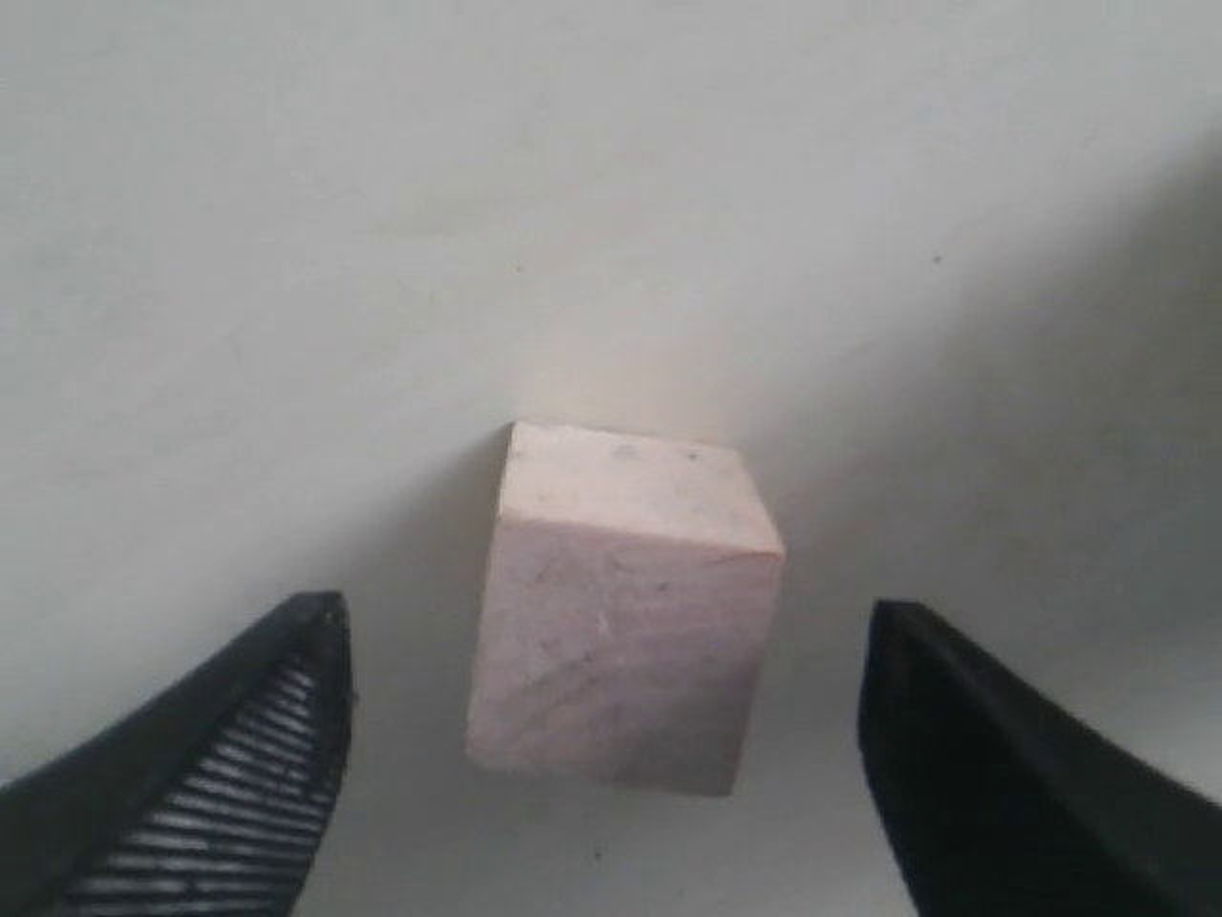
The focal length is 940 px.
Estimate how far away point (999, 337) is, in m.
0.15
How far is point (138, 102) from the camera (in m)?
0.14
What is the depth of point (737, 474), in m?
0.14
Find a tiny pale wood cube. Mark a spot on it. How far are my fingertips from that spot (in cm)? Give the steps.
Where the fingertips would meet: pixel (620, 666), depth ≈ 12.0 cm
Tiny pale wood cube: pixel (634, 568), depth ≈ 11.7 cm
Ahead = object depth - fingertip depth = 11.7 - 12.0 = -0.3 cm
Right of the fingertips ≈ 0.2 cm
Down from the fingertips ≈ -1.3 cm
Total distance = √(ahead² + right² + down²) = √((-0.3)² + 0.2² + (-1.3)²) = 1.3 cm
